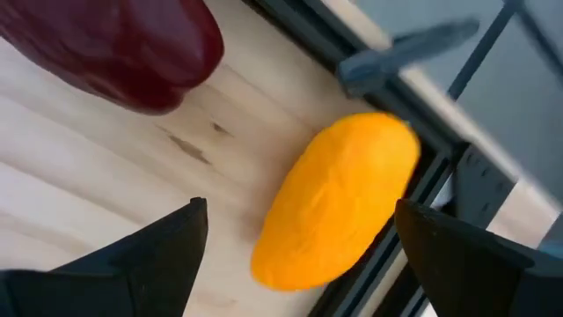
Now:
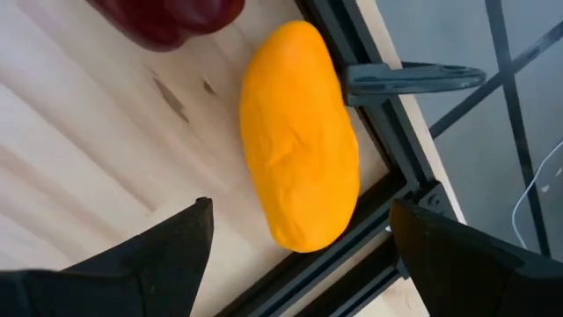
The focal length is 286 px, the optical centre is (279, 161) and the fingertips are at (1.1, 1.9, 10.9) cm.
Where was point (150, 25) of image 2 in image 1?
[148, 94]
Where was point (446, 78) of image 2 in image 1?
[438, 39]
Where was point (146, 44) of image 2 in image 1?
[151, 111]
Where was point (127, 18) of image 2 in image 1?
[129, 96]
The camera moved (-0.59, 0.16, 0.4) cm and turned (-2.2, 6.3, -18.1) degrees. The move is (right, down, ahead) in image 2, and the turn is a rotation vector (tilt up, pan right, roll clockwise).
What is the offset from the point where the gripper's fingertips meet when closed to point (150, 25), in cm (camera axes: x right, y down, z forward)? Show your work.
Match in image 1: (148, 94)
Lens distortion: small
Without the rotation = (148, 94) rotated by (2.2, -6.3, 18.1) degrees = (138, 33)
Parallax in x = 138 - 150 = -12 px
Pixels from centre = 138 - 279 = -141 px
Depth = (focal length * move right - pixels from centre * move ahead) / parallax = (286 * (-0.59) - (-141) * 0.4) / (-12) = (-168.74 - (-56.4)) / (-12) = -112.34 / (-12) = 9.4 cm
Right of the camera = (x - centre x) * depth / focal length = (150 - 279) * 9.4 / 286 = -4.2 cm
Down from the camera = (y - centre y) * depth / focal length = (25 - 161) * 9.4 / 286 = -4.5 cm
Offset = (right, down, depth) - fingertips = (-4.2, -4.5, 9.4) - (1.1, 1.9, 10.9) = (-5.3, -6.4, -1.5) cm
Would the fingertips close on that exact spot? no
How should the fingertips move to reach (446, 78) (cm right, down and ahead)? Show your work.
Match in image 1: (438, 39)
Lens distortion: small
Without the rotation = (438, 39) rotated by (2.2, -6.3, 18.1) degrees = (431, 82)
Parallax in x = 431 - 446 = -15 px
Pixels from centre = 431 - 279 = 152 px
Depth = (focal length * move right - pixels from centre * move ahead) / parallax = (286 * (-0.59) - 152 * 0.4) / (-15) = (-168.74 - 60.8) / (-15) = -229.54 / (-15) = 15.3 cm
Right of the camera = (x - centre x) * depth / focal length = (446 - 279) * 15.3 / 286 = 8.9 cm
Down from the camera = (y - centre y) * depth / focal length = (78 - 161) * 15.3 / 286 = -4.4 cm
Offset = (right, down, depth) - fingertips = (8.9, -4.4, 15.3) - (1.1, 1.9, 10.9) = (7.8, -6.3, 4.4) cm
Would the fingertips close on that exact spot? no
